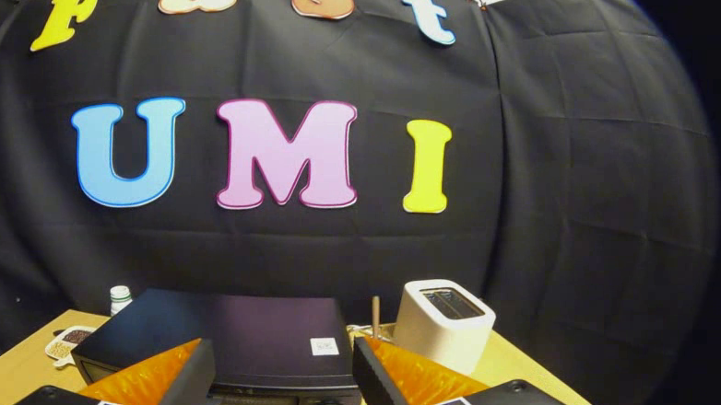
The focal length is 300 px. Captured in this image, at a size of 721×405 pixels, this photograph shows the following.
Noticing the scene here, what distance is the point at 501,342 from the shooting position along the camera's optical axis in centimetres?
54.1

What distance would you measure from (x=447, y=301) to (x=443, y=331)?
0.099m

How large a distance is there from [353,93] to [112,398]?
0.883 m

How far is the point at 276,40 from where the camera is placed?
28.80 inches

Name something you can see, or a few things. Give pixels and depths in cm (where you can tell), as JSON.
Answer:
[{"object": "patterned dish", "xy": [65, 344], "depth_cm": 31.2}, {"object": "thin wooden stick", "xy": [375, 317], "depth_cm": 56.2}, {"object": "small white bottle", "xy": [120, 299]}, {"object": "white pop-up toaster", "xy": [443, 324], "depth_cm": 45.8}, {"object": "black toaster oven", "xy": [233, 370]}]

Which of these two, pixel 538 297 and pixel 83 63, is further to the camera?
pixel 538 297

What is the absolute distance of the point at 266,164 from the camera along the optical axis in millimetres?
752

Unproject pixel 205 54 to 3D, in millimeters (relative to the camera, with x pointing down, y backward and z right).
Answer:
(-493, -674, -404)

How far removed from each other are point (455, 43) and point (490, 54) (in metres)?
0.181

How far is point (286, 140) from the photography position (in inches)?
30.09

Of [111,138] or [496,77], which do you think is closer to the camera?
[111,138]

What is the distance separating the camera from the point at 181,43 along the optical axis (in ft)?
2.114

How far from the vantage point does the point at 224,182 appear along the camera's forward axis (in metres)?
0.719

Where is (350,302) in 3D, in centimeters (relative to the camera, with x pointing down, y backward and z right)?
(33.6, -84.9, -1.8)

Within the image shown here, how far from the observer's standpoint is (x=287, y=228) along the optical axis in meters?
0.778

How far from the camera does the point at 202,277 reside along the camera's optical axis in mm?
708

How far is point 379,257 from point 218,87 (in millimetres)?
710
